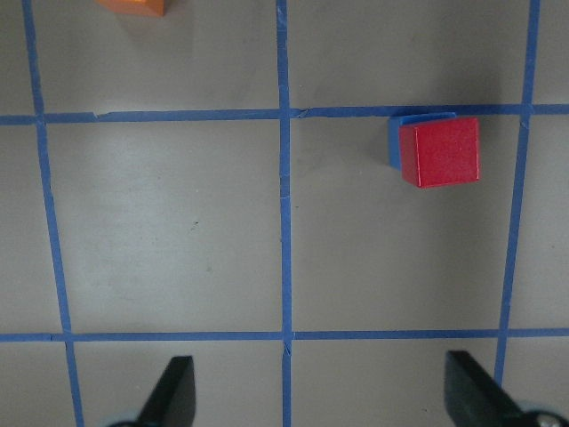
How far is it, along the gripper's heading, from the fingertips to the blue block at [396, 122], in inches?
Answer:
about 9.0 in
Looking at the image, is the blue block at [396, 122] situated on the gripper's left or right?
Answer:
right
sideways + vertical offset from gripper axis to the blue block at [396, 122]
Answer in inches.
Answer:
3.4 in to the right / 4.8 in up
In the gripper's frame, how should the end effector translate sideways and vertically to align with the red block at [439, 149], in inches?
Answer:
4.2 in to the right / 3.7 in up
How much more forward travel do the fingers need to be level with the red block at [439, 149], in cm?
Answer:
about 16.8 cm
